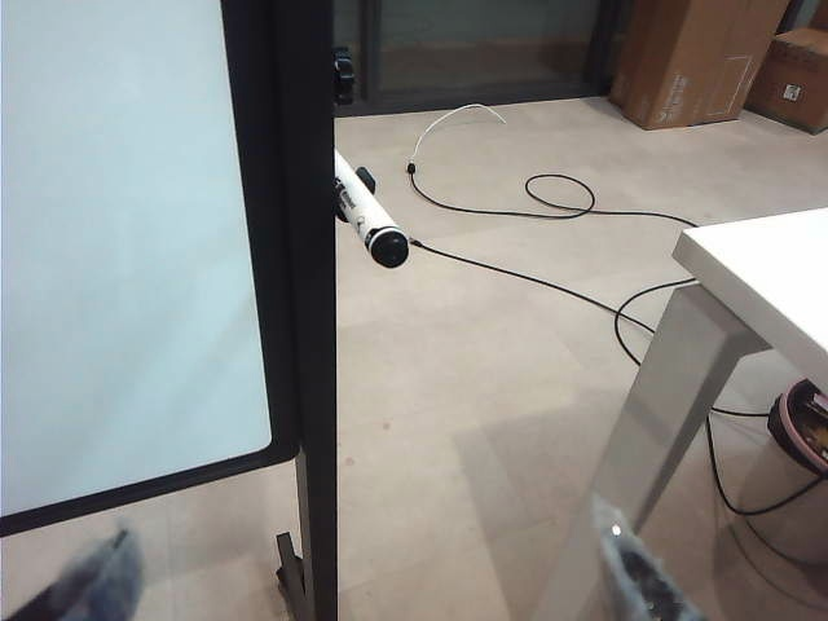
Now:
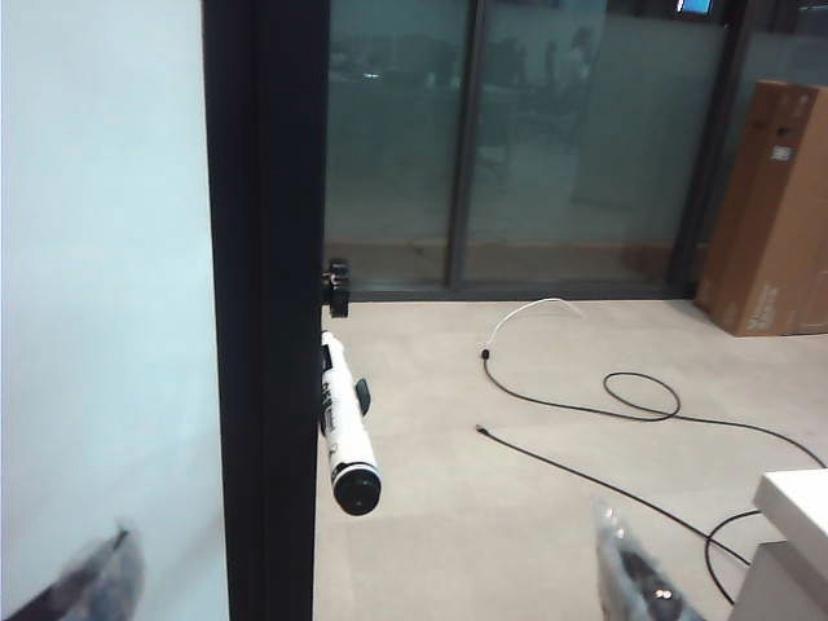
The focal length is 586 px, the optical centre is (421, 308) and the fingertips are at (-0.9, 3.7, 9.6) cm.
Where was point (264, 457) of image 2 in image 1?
[291, 239]
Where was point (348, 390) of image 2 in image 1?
[353, 176]
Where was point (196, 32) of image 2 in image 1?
out of view
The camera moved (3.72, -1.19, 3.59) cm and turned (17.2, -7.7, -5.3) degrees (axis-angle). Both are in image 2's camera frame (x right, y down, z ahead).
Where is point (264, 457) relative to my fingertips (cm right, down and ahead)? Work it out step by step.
Match in image 1: (291, 239)
Lens distortion: small
Corrected for the turn = (291, 239) rotated by (-17.2, 7.7, 5.3) degrees = (370, 408)
Disparity in x = 370 - 264 = 106 px
Pixels from centre = 370 - 421 = -51 px
Depth = (focal length * move right - pixels from centre * move ahead) / disparity = (586 * 3.72 - (-51) * 3.59) / 106 = (2179.92 - (-183.09)) / 106 = 2363.01 / 106 = 22.3 cm
Right of the camera = (x - centre x) * depth / focal length = (264 - 421) * 22.3 / 586 = -6.0 cm
Down from the camera = (y - centre y) * depth / focal length = (457 - 308) * 22.3 / 586 = 5.7 cm
From the fingertips = (right, down, depth) - fingertips = (-6.0, 5.7, 22.3) - (-0.9, 3.7, 9.6) = (-5.1, 2.0, 12.7) cm
Between the fingers? no
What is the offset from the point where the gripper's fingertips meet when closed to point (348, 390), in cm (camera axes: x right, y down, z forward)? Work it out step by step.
Match in image 1: (353, 176)
Lens distortion: small
Corrected for the turn = (353, 176) rotated by (-17.2, 7.7, 5.3) degrees = (437, 353)
Disparity in x = 437 - 348 = 89 px
Pixels from centre = 437 - 421 = 16 px
Depth = (focal length * move right - pixels from centre * move ahead) / disparity = (586 * 3.72 - 16 * 3.59) / 89 = (2179.92 - 57.44) / 89 = 2122.48 / 89 = 23.8 cm
Right of the camera = (x - centre x) * depth / focal length = (348 - 421) * 23.8 / 586 = -3.0 cm
Down from the camera = (y - centre y) * depth / focal length = (390 - 308) * 23.8 / 586 = 3.3 cm
From the fingertips = (right, down, depth) - fingertips = (-3.0, 3.3, 23.8) - (-0.9, 3.7, 9.6) = (-2.1, -0.4, 14.2) cm
Between the fingers? no
